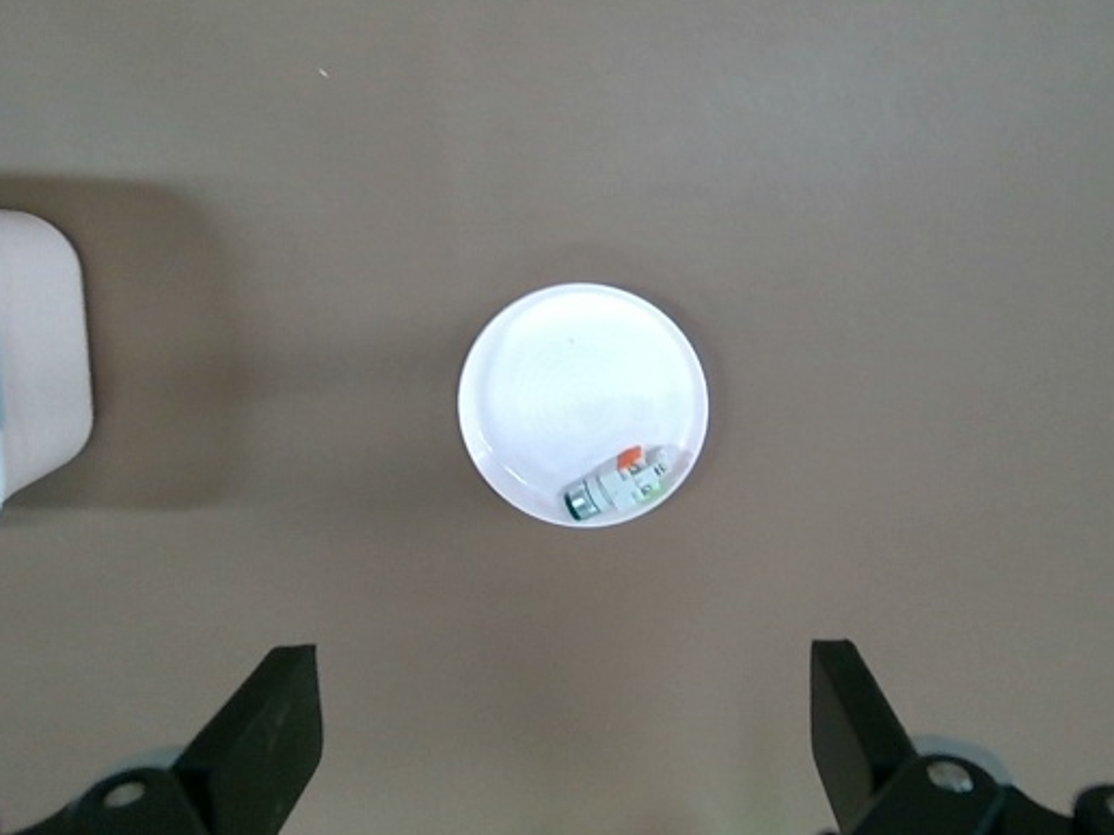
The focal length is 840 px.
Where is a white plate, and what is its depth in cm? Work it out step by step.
Location: (579, 374)
Endpoints: (458, 405), (707, 405)
Size in the image = 707 − 458 = 249 px
Physical size ≈ 18.4 cm
Depth = focal length × physical size / size in the image = 840 × 18.4 / 249 = 62.1 cm
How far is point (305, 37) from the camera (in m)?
0.591
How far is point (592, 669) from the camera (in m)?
0.670
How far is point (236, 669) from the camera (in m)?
0.681
